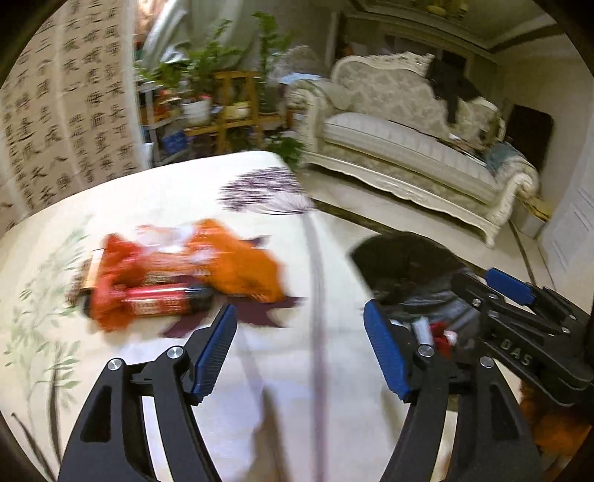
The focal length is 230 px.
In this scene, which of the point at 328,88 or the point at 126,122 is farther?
the point at 328,88

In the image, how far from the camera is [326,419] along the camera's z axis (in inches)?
4.43

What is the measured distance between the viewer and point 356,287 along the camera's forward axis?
18.8 centimetres

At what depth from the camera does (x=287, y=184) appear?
300 millimetres

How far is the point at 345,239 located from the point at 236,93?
99.0 centimetres

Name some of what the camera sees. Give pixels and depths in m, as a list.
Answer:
- tabletop (167, 193): 0.274 m

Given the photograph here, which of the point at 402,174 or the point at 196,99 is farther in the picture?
the point at 402,174

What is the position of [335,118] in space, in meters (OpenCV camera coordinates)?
(0.237, -0.863, 1.313)

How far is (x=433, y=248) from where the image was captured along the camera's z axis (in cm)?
35.6

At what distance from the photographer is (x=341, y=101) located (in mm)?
1447

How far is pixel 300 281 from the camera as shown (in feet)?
0.617

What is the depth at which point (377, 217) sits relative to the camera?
1341 mm

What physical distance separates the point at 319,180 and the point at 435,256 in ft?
4.362

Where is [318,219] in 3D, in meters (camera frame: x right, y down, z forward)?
(0.020, -0.033, 0.249)

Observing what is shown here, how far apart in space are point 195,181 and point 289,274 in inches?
8.46

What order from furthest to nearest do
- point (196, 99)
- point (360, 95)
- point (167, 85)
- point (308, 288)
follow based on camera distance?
point (360, 95) > point (196, 99) > point (167, 85) > point (308, 288)

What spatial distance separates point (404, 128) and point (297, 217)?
4.965 ft

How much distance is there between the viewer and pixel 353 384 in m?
0.130
